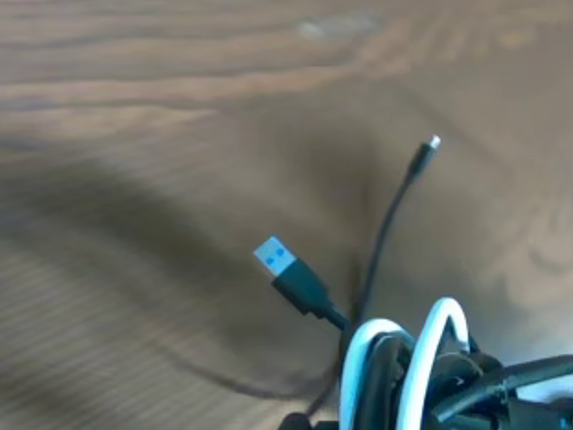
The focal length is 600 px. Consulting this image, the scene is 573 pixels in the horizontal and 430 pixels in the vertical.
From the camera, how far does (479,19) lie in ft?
1.91

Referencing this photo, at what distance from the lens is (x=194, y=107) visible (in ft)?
1.13

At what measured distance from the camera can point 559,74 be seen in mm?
649

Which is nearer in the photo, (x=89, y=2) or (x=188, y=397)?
(x=188, y=397)

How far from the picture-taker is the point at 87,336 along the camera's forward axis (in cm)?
27.0

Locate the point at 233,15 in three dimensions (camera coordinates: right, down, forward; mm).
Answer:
(-32, -126, 386)

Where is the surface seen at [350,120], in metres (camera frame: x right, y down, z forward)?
(0.046, -0.065, 0.416)

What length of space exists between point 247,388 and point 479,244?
0.777 ft

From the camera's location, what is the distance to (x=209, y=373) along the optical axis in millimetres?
295

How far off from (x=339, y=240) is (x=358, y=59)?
0.499ft

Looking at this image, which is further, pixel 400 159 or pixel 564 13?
pixel 564 13

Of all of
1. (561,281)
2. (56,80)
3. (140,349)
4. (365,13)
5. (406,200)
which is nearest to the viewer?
(140,349)

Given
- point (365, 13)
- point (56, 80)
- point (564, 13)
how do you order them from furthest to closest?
1. point (564, 13)
2. point (365, 13)
3. point (56, 80)

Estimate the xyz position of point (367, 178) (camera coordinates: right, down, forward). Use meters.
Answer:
(0.056, -0.025, 0.406)

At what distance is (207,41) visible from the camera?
0.37 metres

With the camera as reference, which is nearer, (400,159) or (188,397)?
(188,397)

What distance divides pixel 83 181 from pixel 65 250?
35 millimetres

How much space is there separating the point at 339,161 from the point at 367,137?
3.8 centimetres

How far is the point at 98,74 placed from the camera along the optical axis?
31.6cm

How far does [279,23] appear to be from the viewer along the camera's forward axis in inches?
16.02

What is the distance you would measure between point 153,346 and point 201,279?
42 millimetres

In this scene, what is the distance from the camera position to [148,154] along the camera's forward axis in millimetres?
317

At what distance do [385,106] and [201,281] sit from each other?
0.21 metres
